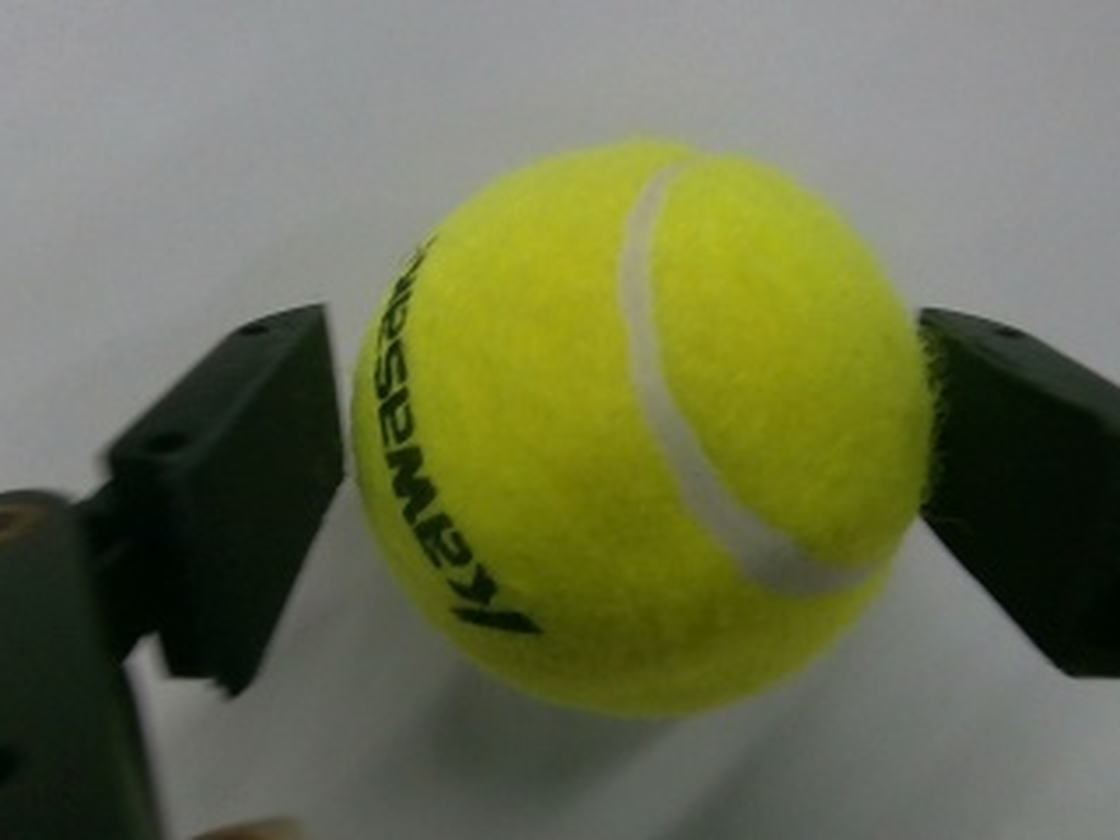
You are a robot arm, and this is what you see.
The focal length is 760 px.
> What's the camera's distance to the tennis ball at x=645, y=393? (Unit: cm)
It's 5.9 cm away.
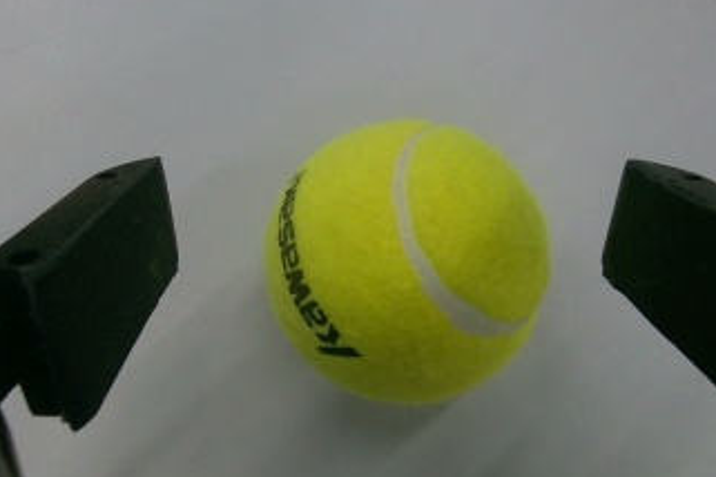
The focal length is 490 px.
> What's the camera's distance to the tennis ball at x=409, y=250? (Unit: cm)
It's 8.8 cm away.
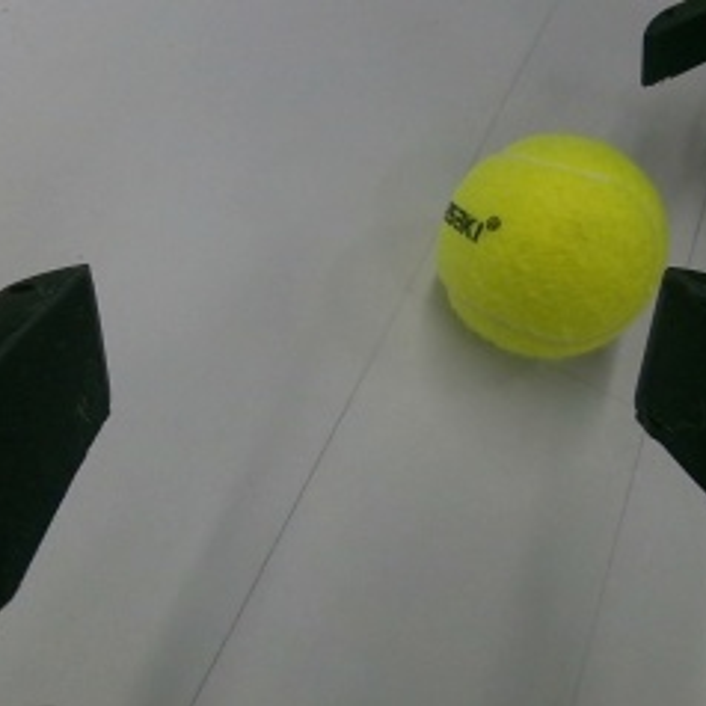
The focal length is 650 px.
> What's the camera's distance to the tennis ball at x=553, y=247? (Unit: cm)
It's 16.9 cm away.
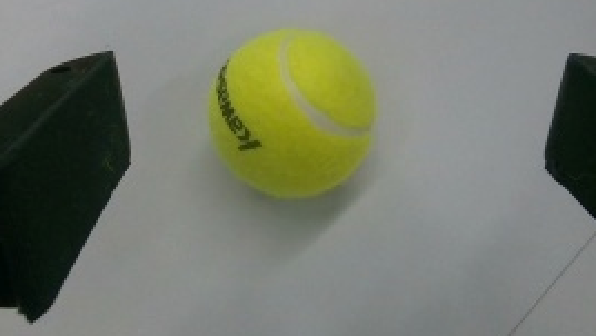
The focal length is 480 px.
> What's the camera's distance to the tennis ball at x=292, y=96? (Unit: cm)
It's 16.5 cm away.
